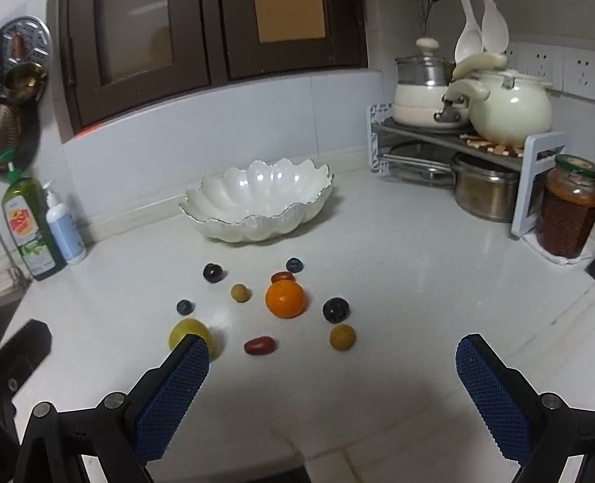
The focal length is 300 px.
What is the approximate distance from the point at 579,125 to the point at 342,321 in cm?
52.8

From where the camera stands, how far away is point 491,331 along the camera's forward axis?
0.267m

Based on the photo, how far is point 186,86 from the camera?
0.605 meters

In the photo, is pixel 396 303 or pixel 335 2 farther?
pixel 335 2

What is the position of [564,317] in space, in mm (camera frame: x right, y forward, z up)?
(313, 247, -91)

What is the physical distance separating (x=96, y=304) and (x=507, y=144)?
0.721 metres

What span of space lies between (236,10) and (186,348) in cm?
73.2

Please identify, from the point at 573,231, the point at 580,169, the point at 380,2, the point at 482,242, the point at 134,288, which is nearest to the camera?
the point at 580,169

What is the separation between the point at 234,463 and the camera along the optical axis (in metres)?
0.199

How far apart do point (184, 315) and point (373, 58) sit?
714mm

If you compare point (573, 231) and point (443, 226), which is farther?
point (443, 226)

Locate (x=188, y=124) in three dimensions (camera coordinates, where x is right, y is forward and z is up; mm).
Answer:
(-240, 591, 250)

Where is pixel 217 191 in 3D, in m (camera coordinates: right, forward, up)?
(-0.171, 0.623, 0.106)

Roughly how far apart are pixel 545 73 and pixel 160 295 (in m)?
0.764

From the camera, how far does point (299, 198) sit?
23.48 inches

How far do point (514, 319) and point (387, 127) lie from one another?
462 mm

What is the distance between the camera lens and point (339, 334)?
0.284 metres

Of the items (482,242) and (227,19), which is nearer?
(482,242)

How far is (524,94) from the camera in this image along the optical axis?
33.1cm

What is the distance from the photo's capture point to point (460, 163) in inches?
17.90

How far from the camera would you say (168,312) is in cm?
38.0

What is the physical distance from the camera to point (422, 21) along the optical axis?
51.0 cm

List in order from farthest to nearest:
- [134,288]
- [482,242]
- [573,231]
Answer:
[134,288] > [482,242] > [573,231]
